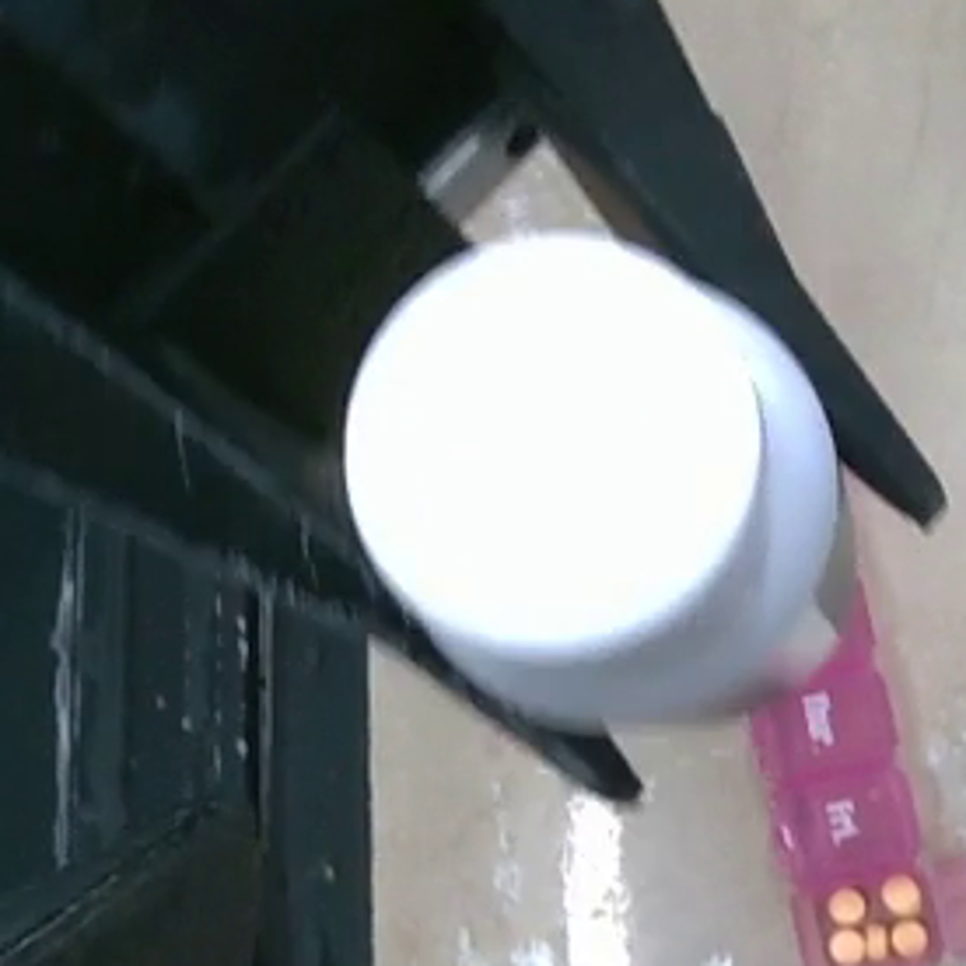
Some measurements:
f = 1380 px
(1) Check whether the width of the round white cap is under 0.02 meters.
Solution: No.
